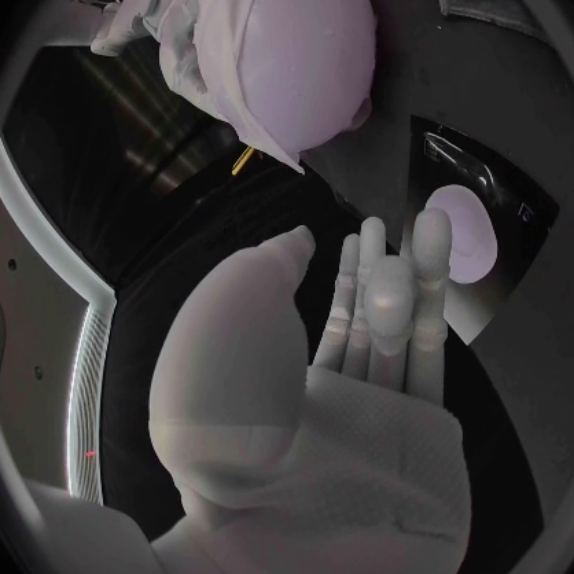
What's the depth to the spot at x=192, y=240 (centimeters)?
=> 96.2 centimeters
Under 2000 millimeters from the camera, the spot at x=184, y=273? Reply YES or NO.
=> YES
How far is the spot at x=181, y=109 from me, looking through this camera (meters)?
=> 0.773 meters
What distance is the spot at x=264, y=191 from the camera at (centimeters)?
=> 91.9 centimeters
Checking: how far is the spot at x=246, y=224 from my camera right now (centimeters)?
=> 85.3 centimeters
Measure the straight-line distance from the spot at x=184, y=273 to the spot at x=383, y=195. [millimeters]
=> 921 millimeters
